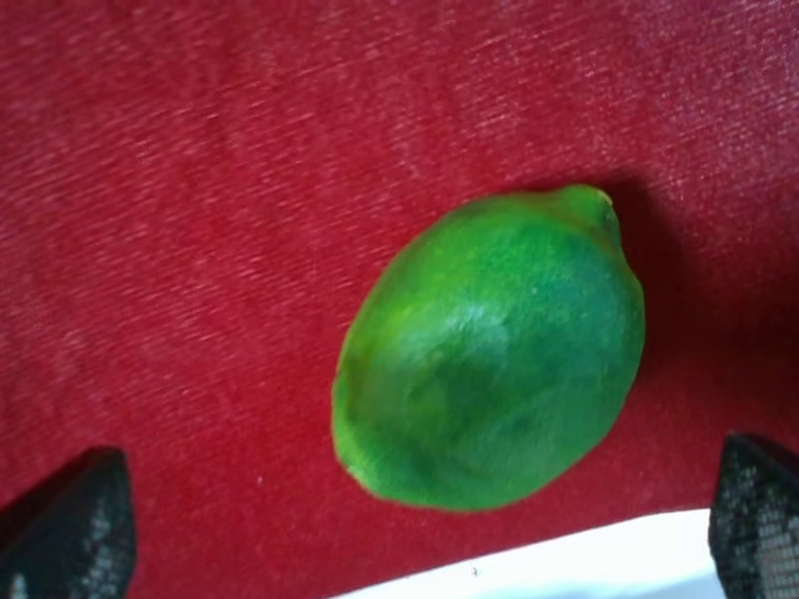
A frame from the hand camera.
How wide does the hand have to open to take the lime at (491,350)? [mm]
The lime at (491,350) is approximately 69 mm in width.

